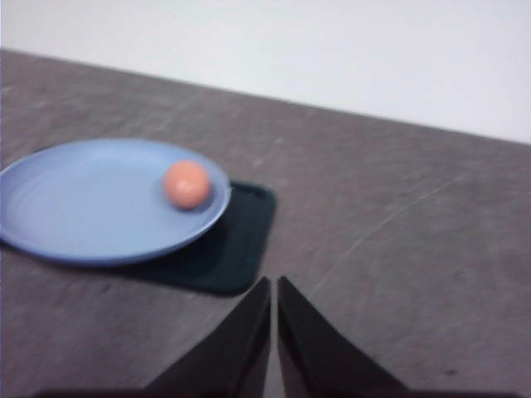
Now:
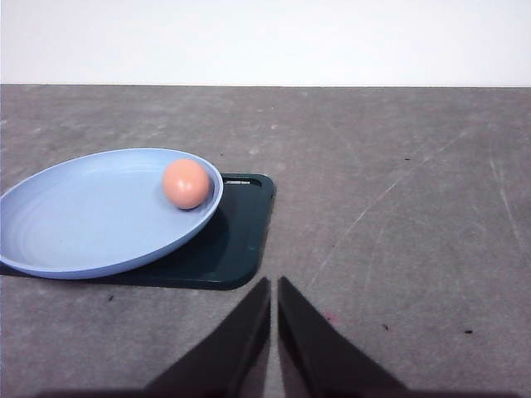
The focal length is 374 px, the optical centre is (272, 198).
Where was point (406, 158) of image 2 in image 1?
[404, 193]
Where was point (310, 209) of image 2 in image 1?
[309, 229]
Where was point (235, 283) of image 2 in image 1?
[230, 293]
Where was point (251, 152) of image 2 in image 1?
[255, 162]
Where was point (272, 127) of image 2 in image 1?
[277, 140]
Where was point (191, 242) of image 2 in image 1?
[191, 244]
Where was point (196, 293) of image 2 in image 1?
[192, 295]
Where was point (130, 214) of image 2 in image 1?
[132, 206]
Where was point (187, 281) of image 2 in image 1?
[185, 283]
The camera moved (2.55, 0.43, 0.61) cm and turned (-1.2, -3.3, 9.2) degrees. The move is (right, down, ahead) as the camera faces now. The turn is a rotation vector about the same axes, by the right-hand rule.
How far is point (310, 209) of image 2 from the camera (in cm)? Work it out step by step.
Match in image 1: (309, 229)
Lens distortion: small
With the camera's turn undone = (309, 229) rotated by (1.2, 3.3, -9.2) degrees = (335, 213)
Disparity in x = 335 − 310 = 25 px
Pixels from centre = 335 − 272 = 63 px
Depth = (focal length × move right − pixels from centre × move ahead) ÷ disparity = (374 × 2.55 − 63 × 0.61) ÷ 25 = (953.7 − 38.43) ÷ 25 = 915.27 ÷ 25 = 36.6 cm
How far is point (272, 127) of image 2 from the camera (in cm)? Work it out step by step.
Match in image 1: (277, 140)
Lens distortion: small
With the camera's turn undone = (277, 140) rotated by (1.2, 3.3, -9.2) degrees = (289, 130)
Disparity in x = 289 − 272 = 17 px
Pixels from centre = 289 − 272 = 17 px
Depth = (focal length × move right − pixels from centre × move ahead) ÷ disparity = (374 × 2.55 − 17 × 0.61) ÷ 17 = (953.7 − 10.37) ÷ 17 = 943.33 ÷ 17 = 55.5 cm
